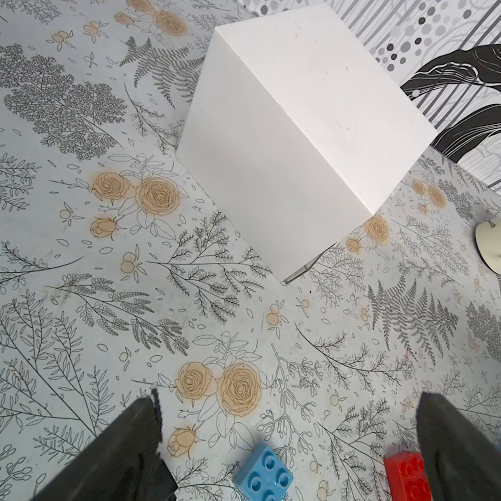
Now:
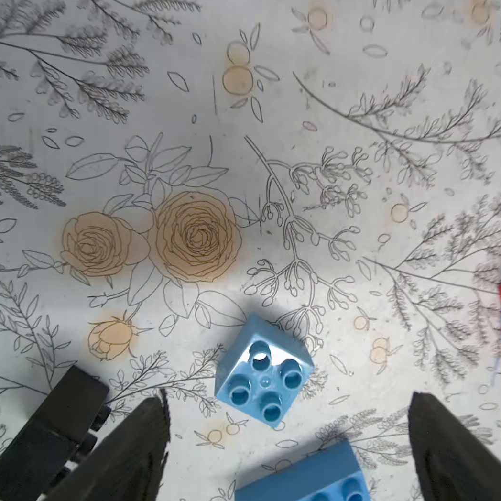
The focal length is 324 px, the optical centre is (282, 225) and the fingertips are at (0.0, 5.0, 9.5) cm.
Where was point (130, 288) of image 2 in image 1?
[201, 410]
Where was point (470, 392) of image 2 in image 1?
out of view
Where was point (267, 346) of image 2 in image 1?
[272, 455]
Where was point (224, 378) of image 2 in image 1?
[246, 474]
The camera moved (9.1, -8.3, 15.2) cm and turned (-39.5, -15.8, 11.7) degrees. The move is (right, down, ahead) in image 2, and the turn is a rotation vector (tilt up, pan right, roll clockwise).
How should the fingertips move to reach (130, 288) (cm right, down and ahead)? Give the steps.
Match in image 1: (201, 410)
Lens distortion: small
With the camera's turn undone = (201, 410) rotated by (39.5, 15.8, -11.7) degrees = (311, 170)
Parallax in x = 311 − 130 = 181 px
Pixels from centre = 311 − 282 = 29 px
Depth = (focal length × move right − pixels from centre × move ahead) ÷ parallax = (324 × 9.1 − 29 × 15.2) ÷ 181 = (2948.4 − 440.8) ÷ 181 = 2507.6 ÷ 181 = 13.9 cm
Right of the camera ≈ -6.6 cm
Down from the camera ≈ 2.5 cm
Offset = (right, down, depth) − fingertips = (-6.6, 2.5, 13.9) − (0.0, 5.0, 9.5) = (-6.6, -2.5, 4.4) cm
Would the fingertips close on that exact spot? no
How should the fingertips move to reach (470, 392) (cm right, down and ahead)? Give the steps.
Match in image 1: out of view, so can't triangulate
Estimated depth ≈ 18.2 cm
Right of the camera ≈ 10.5 cm
Down from the camera ≈ 8.8 cm
Offset = (right, down, depth) − fingertips = (10.5, 8.8, 18.2) − (0.0, 5.0, 9.5) = (10.5, 3.8, 8.7) cm
Would the fingertips close on that exact spot? no
